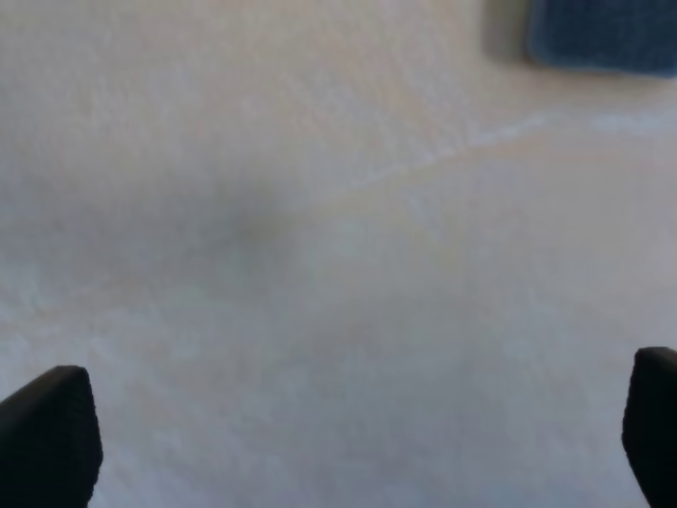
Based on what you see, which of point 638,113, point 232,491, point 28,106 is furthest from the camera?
point 232,491

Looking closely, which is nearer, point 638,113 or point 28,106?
point 638,113

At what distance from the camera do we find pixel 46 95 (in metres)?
0.265

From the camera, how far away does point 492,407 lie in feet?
0.897

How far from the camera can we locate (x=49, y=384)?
0.107 m

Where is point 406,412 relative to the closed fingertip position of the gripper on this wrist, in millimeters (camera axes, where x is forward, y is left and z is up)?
(159, -25, -40)

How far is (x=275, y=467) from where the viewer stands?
29.6 cm

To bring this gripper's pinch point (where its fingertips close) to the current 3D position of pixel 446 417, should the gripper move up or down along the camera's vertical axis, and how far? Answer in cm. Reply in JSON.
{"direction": "down", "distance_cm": 4.2}

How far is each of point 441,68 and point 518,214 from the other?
0.063 m

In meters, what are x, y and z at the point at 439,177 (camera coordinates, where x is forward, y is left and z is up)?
(0.251, -0.038, 0.030)

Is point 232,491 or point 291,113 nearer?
point 291,113

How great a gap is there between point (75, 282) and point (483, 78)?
19.1 centimetres

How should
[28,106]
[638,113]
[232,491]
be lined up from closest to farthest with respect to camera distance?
[638,113], [28,106], [232,491]

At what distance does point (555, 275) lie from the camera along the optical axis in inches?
10.02

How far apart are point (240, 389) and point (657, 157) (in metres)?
0.193

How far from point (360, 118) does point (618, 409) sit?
158mm

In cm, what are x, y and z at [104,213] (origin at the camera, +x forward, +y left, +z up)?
(27.4, 10.0, 1.8)

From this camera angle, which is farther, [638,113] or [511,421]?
[511,421]

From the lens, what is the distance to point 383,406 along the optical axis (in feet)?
0.919

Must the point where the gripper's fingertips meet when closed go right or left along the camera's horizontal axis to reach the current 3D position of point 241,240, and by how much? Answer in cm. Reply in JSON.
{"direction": "left", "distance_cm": 4.5}

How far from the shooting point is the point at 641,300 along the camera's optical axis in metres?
0.252

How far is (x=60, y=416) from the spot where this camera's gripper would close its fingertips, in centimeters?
5.1

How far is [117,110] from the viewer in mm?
262

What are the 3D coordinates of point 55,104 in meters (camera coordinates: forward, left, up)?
(0.265, 0.116, 0.061)

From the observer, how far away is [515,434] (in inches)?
10.83

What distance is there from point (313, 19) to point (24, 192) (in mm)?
142

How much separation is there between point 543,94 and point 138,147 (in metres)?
0.160
